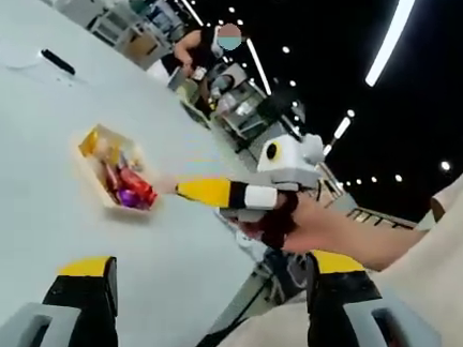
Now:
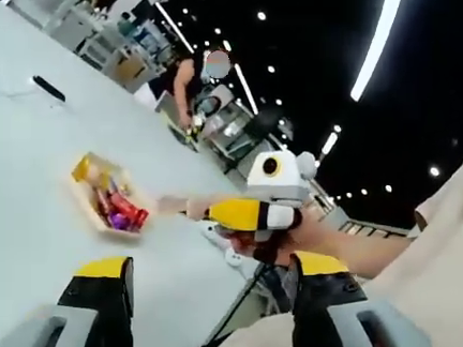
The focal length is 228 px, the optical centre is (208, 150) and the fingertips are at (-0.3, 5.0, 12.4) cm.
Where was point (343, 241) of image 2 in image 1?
[350, 229]
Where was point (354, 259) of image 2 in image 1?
[361, 249]
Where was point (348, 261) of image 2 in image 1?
[357, 254]
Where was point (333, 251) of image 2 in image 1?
[341, 239]
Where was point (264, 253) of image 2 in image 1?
[271, 238]
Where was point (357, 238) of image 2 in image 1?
[364, 226]
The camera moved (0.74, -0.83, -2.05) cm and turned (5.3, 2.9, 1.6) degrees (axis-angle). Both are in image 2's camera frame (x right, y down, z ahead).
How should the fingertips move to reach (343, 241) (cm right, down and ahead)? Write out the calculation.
In image 1: (350, 229)
Lens distortion: too large to triangulate
Depth ≈ 25.9 cm
Right of the camera ≈ 18.9 cm
Down from the camera ≈ 12.6 cm
From the fingertips = (right, down, depth) - fingertips = (18.9, 12.6, 25.9) - (-0.3, 5.0, 12.4) = (19.2, 7.6, 13.5) cm
Between the fingers? no
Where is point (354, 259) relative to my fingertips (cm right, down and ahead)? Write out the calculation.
In image 1: (361, 249)
Lens distortion: too large to triangulate
Depth ≈ 24.4 cm
Right of the camera ≈ 20.5 cm
Down from the camera ≈ 15.2 cm
From the fingertips = (right, down, depth) - fingertips = (20.5, 15.2, 24.4) - (-0.3, 5.0, 12.4) = (20.8, 10.2, 12.0) cm
Between the fingers? no
